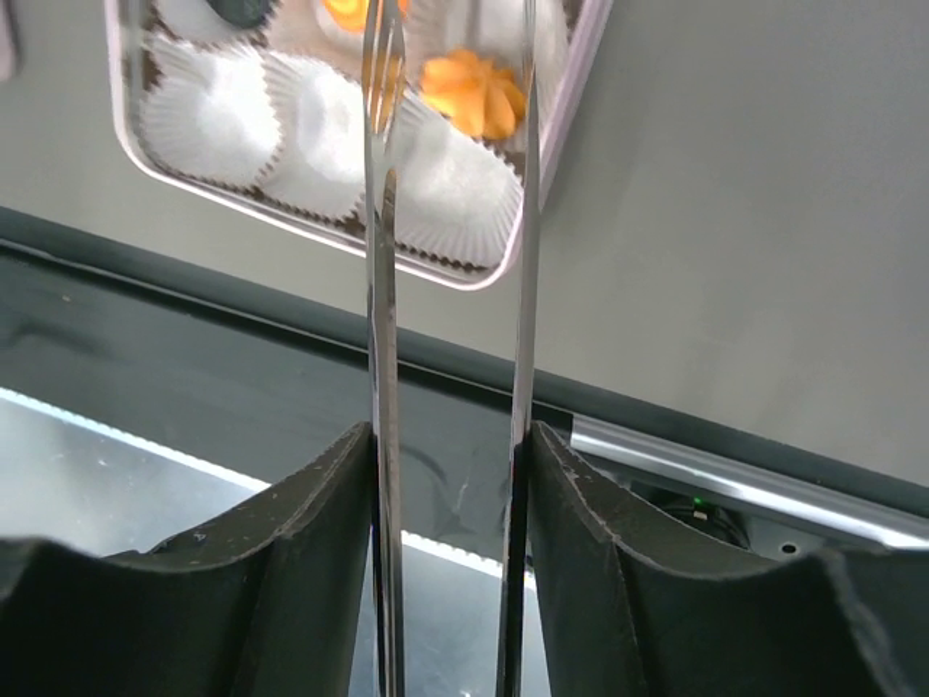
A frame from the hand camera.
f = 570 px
measured fingertip distance to the irregular orange cookie at (479, 95): 13.5cm
